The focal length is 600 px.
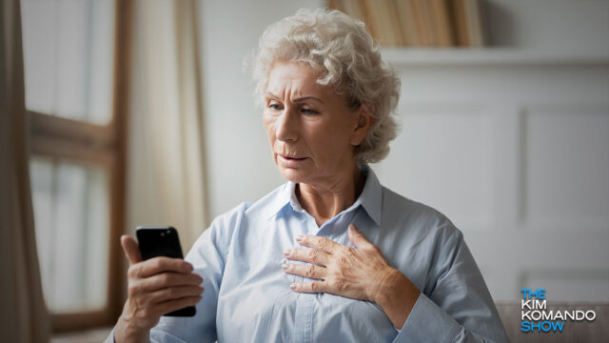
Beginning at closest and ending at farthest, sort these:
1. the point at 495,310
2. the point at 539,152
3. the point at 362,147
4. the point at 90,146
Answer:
the point at 495,310 < the point at 362,147 < the point at 90,146 < the point at 539,152

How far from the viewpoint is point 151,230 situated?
1207 millimetres

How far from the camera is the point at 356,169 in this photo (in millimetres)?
1671

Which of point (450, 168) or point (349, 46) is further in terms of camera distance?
point (450, 168)

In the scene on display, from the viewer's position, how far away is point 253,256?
151cm

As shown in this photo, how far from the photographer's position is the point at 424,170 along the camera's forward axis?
3078mm

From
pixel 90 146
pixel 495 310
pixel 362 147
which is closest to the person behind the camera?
pixel 495 310

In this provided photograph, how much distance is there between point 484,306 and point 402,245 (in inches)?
9.3

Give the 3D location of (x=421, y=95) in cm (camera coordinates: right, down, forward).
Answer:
(60, -39, 307)

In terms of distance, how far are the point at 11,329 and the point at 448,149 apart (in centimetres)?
219

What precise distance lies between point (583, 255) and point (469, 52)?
1.15 m

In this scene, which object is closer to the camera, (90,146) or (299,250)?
(299,250)

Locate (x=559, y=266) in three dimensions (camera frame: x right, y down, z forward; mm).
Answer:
(1259, 468, 2955)

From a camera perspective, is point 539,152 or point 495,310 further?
point 539,152

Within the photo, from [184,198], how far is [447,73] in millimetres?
1465

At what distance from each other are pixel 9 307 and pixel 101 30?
1.39 m

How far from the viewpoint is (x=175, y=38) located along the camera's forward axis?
2822mm

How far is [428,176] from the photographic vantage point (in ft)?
10.1

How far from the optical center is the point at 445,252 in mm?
1448

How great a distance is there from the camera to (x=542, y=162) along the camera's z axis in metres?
3.03

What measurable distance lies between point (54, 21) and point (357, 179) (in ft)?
4.28

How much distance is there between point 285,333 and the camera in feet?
4.46

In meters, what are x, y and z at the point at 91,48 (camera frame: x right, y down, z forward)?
(-0.89, -0.52, 2.50)
